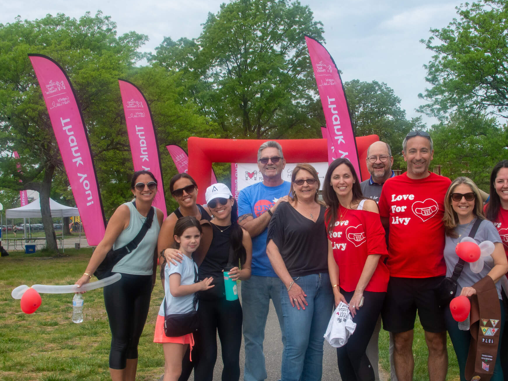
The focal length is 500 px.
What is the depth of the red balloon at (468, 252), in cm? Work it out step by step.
Opposite edges: (455, 251), (480, 251)
Physical size ≈ 16.6 cm
Size in pixels = 480 − 455 = 25 px
Distance = focal length × physical size ÷ size in pixels = 500 × 16.6 ÷ 25 = 332.0 cm
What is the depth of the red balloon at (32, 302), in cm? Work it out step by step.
Opposite edges: (38, 292), (22, 311)
Physical size ≈ 17.1 cm
Size in pixels = √((38 − 22)² + (311 − 292)²) = 25 px
Distance = focal length × physical size ÷ size in pixels = 500 × 17.1 ÷ 25 = 342.0 cm
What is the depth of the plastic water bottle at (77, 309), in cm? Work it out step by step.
Opposite edges: (78, 292), (77, 323)
Physical size ≈ 23.2 cm
Size in pixels = √((78 − 77)² + (323 − 292)²) = 31 px
Distance = focal length × physical size ÷ size in pixels = 500 × 23.2 ÷ 31 = 374.2 cm
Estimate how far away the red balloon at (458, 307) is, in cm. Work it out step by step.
Opposite edges: (460, 295), (460, 321)
Physical size ≈ 17.2 cm
Size in pixels = 321 − 295 = 26 px
Distance = focal length × physical size ÷ size in pixels = 500 × 17.2 ÷ 26 = 330.8 cm
